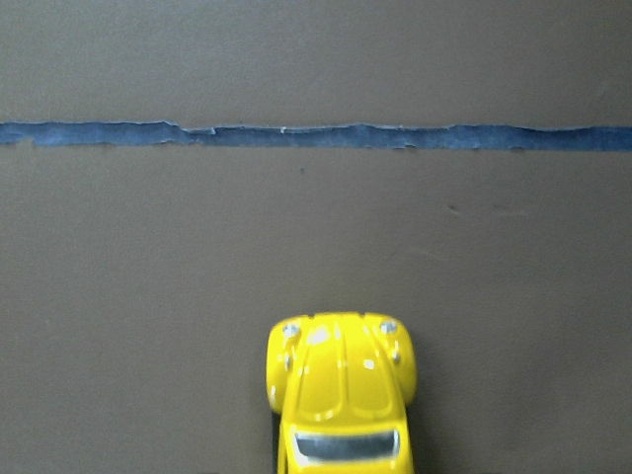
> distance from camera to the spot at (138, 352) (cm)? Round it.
From the viewpoint of this photo, the spot at (138, 352) is 16 centimeters away.
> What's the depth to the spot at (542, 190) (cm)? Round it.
The estimated depth of the spot at (542, 190) from the camera is 17 centimeters.
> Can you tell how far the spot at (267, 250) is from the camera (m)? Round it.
The spot at (267, 250) sits 0.17 meters from the camera.
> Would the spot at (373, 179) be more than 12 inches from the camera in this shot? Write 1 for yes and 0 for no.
0
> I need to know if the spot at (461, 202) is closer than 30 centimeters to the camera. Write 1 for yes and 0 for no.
1
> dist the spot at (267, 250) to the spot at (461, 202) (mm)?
The real-world distance between the spot at (267, 250) and the spot at (461, 202) is approximately 74 millimeters.
